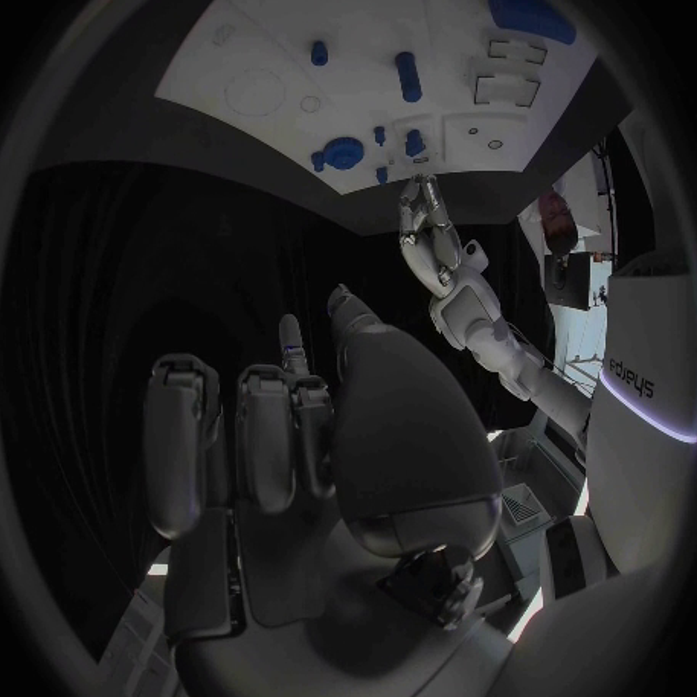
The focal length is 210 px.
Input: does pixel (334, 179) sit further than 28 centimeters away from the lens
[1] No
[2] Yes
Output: 2
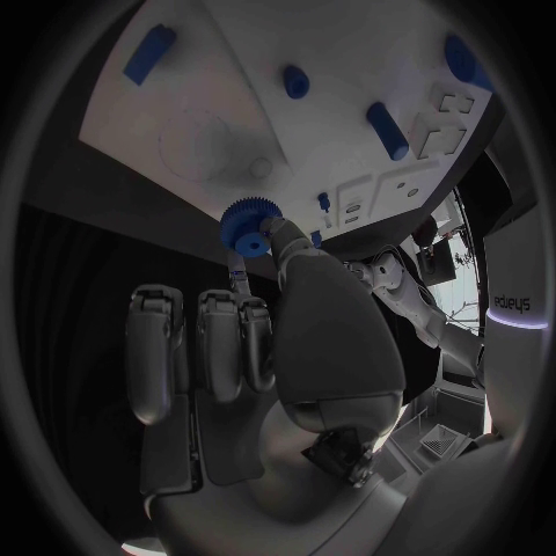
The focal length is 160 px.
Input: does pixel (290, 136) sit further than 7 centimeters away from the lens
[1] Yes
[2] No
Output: 1
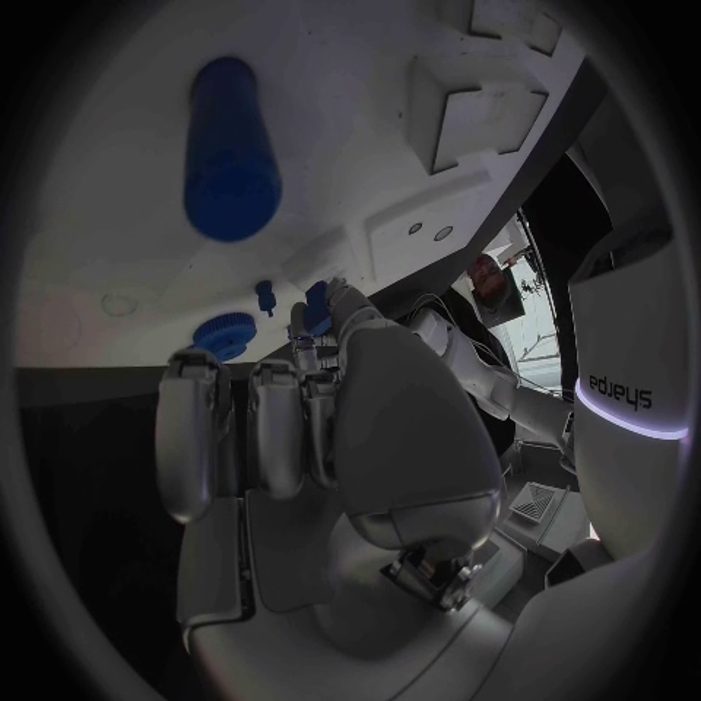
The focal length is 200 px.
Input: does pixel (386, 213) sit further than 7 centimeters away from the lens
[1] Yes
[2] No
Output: 1
